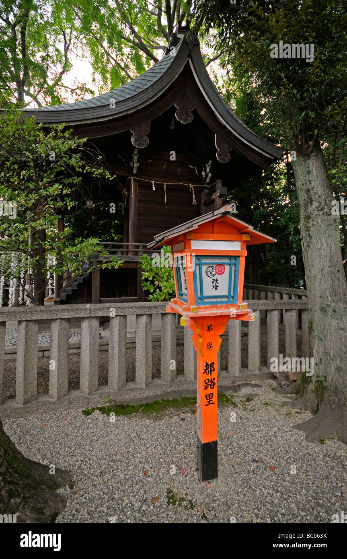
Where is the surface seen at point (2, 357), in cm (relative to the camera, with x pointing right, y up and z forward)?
(-215, -98, 284)

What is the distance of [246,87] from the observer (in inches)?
156

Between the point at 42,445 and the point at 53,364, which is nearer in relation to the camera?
the point at 42,445

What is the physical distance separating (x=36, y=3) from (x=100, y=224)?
39.2ft

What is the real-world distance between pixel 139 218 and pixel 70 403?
540cm

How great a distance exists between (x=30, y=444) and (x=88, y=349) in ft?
3.62

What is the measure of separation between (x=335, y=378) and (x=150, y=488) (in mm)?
2463

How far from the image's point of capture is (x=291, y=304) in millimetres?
3961

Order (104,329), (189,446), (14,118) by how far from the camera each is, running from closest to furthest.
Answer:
(189,446) → (14,118) → (104,329)

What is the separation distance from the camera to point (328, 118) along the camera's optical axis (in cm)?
296

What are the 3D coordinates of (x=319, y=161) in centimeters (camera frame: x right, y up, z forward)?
(203, 164, 314)

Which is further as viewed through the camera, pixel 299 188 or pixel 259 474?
pixel 299 188

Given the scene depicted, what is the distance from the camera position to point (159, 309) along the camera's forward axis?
331cm

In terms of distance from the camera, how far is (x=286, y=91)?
2.93 meters

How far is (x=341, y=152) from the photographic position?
2.96m

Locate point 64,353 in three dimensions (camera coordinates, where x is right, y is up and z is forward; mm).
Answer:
(-1450, -991, 3018)

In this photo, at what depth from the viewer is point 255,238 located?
210 centimetres

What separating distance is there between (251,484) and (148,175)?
287 inches

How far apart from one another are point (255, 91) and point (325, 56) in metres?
0.99

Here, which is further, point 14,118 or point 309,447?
point 14,118

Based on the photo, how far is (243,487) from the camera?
1.92m

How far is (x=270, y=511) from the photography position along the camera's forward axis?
68.2 inches

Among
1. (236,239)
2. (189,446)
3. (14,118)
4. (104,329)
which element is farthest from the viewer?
(104,329)
